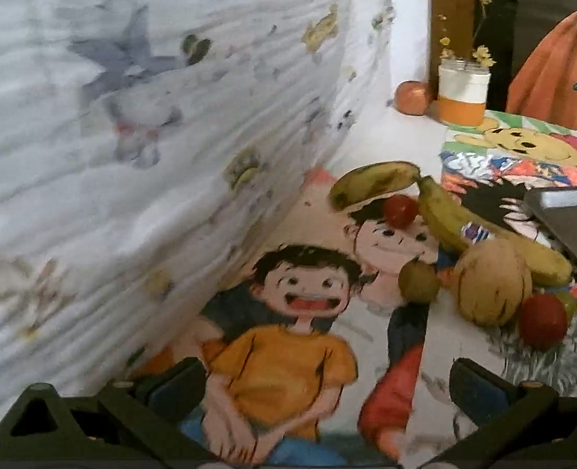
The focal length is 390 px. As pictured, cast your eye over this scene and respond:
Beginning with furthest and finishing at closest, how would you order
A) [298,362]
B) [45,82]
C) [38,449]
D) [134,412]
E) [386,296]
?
[386,296]
[298,362]
[45,82]
[134,412]
[38,449]

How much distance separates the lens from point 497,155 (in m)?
0.45

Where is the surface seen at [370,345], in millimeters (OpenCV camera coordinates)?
(47, 63, 211)

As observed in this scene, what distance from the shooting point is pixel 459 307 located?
22.3 cm

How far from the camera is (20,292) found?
4.17 inches

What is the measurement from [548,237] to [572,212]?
7.3 centimetres

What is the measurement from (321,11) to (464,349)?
25.6 centimetres

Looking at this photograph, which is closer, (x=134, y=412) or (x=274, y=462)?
(x=134, y=412)

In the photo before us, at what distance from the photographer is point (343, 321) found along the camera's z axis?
229 mm

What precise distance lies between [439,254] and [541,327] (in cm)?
10.9

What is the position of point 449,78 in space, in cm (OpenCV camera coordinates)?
(24.1, -24.7, 52.3)

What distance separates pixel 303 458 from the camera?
153 millimetres

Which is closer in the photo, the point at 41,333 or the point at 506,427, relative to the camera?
the point at 506,427

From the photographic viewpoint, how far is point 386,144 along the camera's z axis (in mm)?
484

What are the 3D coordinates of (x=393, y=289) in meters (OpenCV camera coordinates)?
(0.071, 0.037, 0.250)

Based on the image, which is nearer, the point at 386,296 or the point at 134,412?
the point at 134,412

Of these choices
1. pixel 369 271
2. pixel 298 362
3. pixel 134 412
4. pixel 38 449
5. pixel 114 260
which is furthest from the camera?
pixel 369 271

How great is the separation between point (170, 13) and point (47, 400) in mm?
147

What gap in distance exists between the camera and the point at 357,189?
341mm

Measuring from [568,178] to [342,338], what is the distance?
36.8 centimetres

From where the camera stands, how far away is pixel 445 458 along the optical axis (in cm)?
5.8

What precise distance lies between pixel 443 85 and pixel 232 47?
0.47 m

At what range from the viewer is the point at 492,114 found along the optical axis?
595 millimetres
